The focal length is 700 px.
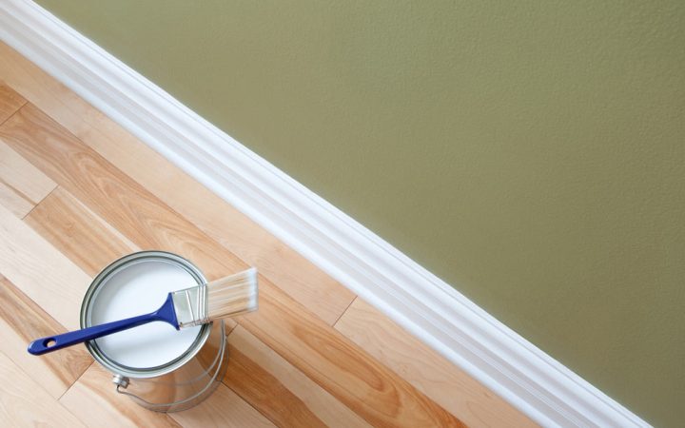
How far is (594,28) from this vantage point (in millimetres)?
597

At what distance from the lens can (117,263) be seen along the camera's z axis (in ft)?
3.41

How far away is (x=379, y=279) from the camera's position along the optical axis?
119 centimetres

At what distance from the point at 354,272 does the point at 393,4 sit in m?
0.60

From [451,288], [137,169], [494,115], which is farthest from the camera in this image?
[137,169]

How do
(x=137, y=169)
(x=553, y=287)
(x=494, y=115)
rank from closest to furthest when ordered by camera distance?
(x=494, y=115) < (x=553, y=287) < (x=137, y=169)

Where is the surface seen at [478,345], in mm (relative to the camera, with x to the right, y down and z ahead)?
(220, 214, 1138)

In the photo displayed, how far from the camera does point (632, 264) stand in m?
0.80

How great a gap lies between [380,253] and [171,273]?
0.33 metres

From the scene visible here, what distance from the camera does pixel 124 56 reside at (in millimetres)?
1259

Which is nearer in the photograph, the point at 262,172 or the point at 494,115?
the point at 494,115

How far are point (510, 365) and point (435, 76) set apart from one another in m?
0.55

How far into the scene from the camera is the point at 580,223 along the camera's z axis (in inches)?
31.2

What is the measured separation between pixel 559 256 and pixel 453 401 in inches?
16.3

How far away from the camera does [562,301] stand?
931 millimetres

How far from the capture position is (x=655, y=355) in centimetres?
89

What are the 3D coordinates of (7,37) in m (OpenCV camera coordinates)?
(-0.68, -0.36, 1.42)

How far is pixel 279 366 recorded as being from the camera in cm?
118

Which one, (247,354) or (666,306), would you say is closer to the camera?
(666,306)

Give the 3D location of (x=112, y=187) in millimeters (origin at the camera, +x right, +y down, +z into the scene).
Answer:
(-428, -49, 1309)

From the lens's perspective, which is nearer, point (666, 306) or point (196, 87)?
point (666, 306)

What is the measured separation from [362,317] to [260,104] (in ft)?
1.38

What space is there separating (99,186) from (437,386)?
28.0 inches
